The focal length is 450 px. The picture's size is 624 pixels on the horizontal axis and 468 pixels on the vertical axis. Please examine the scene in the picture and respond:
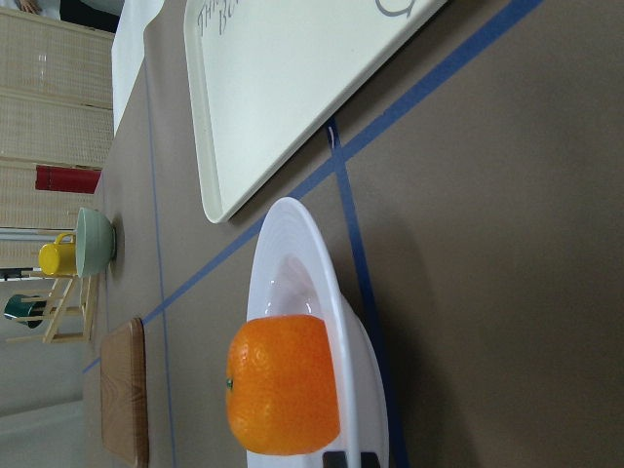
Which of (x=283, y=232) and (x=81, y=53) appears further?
(x=81, y=53)

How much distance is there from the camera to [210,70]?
0.45m

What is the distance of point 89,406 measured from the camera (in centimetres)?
108.9

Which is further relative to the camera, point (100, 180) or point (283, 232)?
point (100, 180)

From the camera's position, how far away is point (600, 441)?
0.489ft

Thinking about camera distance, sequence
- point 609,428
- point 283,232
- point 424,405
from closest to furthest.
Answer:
1. point 609,428
2. point 424,405
3. point 283,232

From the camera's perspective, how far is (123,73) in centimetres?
136.3

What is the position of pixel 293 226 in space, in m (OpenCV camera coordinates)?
(-0.010, -0.003, 0.237)

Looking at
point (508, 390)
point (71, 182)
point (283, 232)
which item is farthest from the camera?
point (71, 182)

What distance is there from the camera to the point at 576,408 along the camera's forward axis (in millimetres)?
156

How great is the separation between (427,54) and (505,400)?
0.518 ft

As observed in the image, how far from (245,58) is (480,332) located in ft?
0.98

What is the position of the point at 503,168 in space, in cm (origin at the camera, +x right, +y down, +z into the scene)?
(7.6, -2.6, 18.1)

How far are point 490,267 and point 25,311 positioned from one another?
1.12m

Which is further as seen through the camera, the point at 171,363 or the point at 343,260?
the point at 171,363

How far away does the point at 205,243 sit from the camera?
1.513ft

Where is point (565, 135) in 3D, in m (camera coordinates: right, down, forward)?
(0.090, -0.035, 0.161)

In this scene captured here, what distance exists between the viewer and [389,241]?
23.4cm

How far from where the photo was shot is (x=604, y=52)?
15.0cm

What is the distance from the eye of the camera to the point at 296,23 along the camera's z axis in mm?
314

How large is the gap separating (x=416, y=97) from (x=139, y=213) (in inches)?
22.70

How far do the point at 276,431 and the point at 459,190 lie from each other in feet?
0.43

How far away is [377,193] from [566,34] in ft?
0.37
